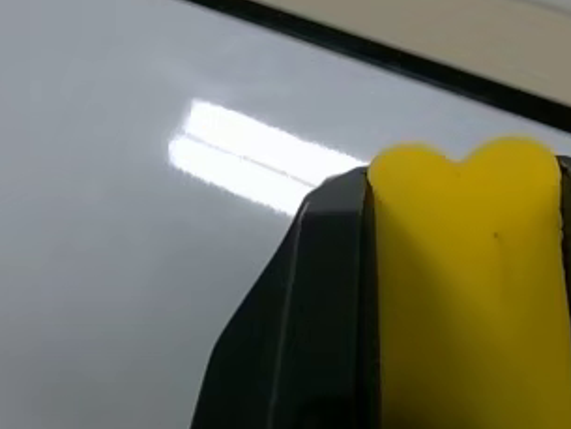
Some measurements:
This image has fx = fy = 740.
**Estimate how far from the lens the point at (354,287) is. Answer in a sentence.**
The point at (354,287) has a depth from the camera of 2.7 inches.

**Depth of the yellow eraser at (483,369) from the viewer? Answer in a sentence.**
The range from the camera to the yellow eraser at (483,369) is 3.4 inches.

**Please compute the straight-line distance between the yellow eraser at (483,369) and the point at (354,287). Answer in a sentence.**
A straight line from the yellow eraser at (483,369) to the point at (354,287) would be 1.0 inches long.

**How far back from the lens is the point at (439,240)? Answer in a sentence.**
The camera's distance to the point at (439,240) comes out to 3.6 inches.

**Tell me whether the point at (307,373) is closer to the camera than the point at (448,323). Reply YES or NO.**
YES

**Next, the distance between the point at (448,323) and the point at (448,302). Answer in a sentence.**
The straight-line distance between the point at (448,323) and the point at (448,302) is 0.1 inches.

